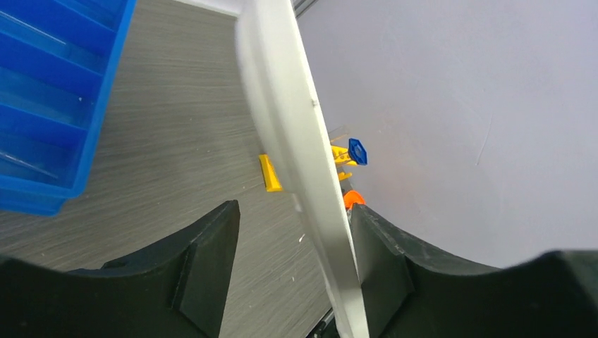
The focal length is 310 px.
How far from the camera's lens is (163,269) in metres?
0.07

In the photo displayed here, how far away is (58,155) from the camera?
1.185ft

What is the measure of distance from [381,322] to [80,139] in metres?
0.38

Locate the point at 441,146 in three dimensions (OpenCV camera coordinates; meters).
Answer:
(0.348, -0.058, 0.739)

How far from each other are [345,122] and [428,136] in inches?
8.96

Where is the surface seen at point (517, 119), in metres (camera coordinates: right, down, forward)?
(0.467, -0.108, 0.644)

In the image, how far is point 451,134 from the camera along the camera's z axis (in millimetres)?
721

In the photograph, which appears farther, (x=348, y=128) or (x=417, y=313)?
(x=348, y=128)

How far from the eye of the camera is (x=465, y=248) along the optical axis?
75.6cm

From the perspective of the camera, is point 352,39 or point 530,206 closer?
point 530,206

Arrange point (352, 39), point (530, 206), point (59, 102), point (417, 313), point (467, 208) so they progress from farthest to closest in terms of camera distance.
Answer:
point (352, 39)
point (467, 208)
point (530, 206)
point (59, 102)
point (417, 313)

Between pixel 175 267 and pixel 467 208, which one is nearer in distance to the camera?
pixel 175 267

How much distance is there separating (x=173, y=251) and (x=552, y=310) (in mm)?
79

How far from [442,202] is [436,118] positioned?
0.690ft

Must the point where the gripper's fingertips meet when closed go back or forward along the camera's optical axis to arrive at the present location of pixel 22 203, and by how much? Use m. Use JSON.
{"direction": "forward", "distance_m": 0.155}

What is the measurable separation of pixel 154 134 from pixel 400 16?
625mm

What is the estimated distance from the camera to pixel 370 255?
0.351 ft

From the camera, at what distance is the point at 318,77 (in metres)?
0.89

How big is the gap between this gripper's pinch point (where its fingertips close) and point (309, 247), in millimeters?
508

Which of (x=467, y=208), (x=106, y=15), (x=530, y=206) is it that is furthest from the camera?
(x=467, y=208)

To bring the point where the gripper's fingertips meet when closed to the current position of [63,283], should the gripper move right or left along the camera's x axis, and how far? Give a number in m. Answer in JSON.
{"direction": "left", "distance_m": 0.030}

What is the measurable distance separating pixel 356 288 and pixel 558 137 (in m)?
0.69

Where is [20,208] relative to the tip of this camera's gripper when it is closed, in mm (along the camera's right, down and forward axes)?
(-286, 22, 164)

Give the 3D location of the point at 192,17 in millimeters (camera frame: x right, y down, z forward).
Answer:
(-224, -321, 638)

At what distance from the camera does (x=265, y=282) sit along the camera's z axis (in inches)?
20.46

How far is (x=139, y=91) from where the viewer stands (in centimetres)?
47.9

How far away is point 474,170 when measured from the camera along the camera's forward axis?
71.0cm
